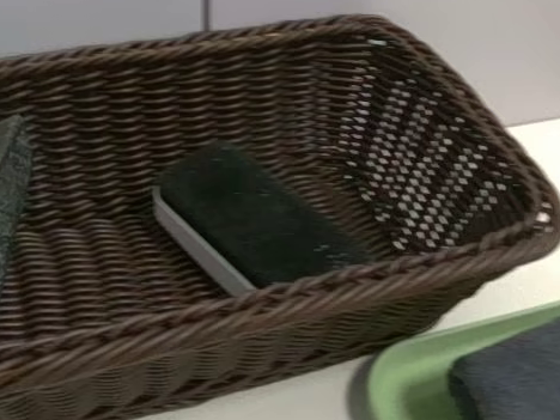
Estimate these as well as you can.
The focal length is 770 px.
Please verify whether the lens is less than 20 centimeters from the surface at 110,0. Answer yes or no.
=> No
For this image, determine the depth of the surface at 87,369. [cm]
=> 27.8 centimeters
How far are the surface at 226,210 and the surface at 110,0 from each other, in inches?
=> 5.0 inches
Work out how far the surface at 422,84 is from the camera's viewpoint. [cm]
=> 42.6 centimeters
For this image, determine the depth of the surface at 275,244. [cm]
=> 39.3 centimeters
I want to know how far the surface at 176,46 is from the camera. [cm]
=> 41.7 centimeters
